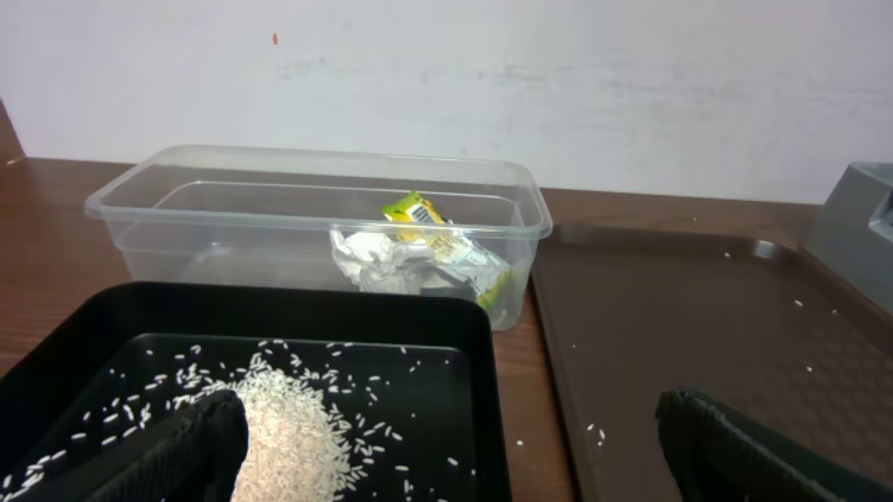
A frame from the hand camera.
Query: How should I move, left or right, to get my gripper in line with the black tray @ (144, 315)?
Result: left
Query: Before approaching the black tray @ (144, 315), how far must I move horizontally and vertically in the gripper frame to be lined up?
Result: 22.3 cm to the left, 11.4 cm down
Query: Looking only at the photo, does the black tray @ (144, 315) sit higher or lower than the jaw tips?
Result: higher
